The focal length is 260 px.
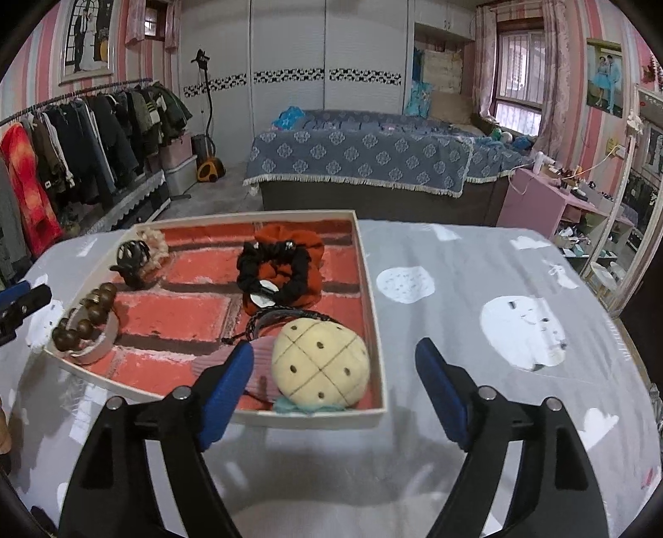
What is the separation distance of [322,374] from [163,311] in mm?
188

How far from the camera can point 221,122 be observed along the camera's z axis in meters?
2.732

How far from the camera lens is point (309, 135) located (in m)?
1.212

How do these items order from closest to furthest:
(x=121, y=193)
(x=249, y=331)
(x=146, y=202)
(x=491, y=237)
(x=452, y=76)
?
(x=249, y=331) → (x=491, y=237) → (x=121, y=193) → (x=146, y=202) → (x=452, y=76)

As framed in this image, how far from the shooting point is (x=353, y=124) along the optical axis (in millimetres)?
2418

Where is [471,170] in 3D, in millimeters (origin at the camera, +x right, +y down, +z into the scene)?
(862, -611, 1340)

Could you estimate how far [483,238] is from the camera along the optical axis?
320 mm

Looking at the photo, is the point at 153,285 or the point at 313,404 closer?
the point at 313,404

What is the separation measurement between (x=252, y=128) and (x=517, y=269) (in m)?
3.405

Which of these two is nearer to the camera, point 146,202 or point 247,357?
point 247,357

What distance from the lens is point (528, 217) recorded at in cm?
125.9

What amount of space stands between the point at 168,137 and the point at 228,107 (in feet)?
4.073

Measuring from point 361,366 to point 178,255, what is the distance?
10.85 inches

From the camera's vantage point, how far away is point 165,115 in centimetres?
161.7

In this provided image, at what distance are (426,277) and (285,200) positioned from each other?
1322mm

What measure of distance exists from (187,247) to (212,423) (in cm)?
29.7

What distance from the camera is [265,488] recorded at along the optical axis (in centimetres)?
11.0

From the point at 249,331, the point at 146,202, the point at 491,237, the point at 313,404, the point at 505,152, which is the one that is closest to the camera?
the point at 313,404

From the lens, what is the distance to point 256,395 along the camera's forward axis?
0.478ft

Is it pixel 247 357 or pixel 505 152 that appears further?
pixel 505 152

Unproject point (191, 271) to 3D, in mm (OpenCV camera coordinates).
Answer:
(-163, 2, 269)

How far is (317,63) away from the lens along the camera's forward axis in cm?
238.2

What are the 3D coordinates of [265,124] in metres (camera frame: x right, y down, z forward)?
(-0.841, -1.849, 2.842)
